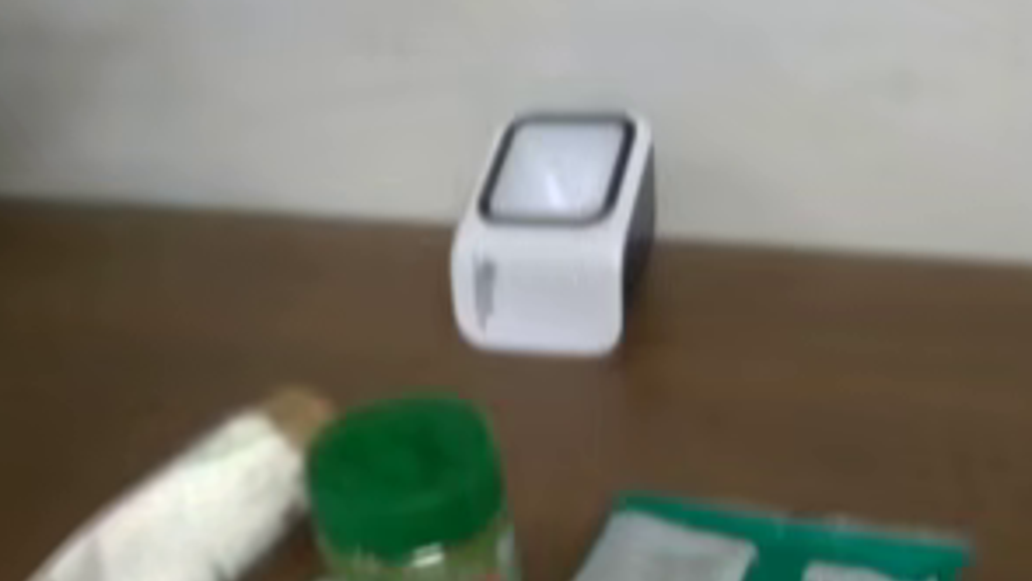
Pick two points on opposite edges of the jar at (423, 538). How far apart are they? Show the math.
Real size ≈ 6.2 cm
Opposite edges: (327, 556), (510, 522)
Apparent size = √((510 − 327)² + (556 − 522)²) = 186 px
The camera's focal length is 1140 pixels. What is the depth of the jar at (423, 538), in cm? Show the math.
Distance from the camera = focal length × real size / apparent size = 1140 × 6.2 / 186 = 38.0 cm
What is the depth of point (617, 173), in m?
0.59
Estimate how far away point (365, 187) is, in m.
0.75
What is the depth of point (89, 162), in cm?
82.6
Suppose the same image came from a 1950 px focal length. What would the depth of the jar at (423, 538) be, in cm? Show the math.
Distance from the camera = focal length × real size / apparent size = 1950 × 6.2 / 186 = 65.0 cm
